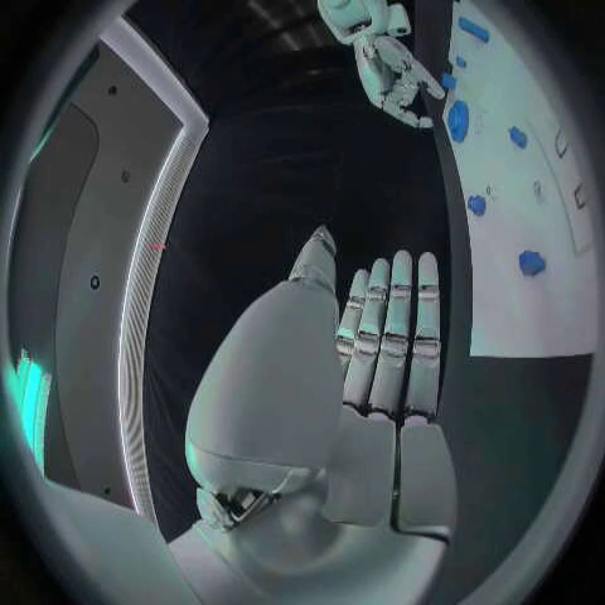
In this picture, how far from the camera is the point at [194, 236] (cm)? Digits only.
80.6
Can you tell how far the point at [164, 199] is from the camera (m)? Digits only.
0.895
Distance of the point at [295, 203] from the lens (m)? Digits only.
0.670
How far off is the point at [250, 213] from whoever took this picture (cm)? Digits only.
72.5
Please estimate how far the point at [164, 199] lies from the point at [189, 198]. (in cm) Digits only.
23.8
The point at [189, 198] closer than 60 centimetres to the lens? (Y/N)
N
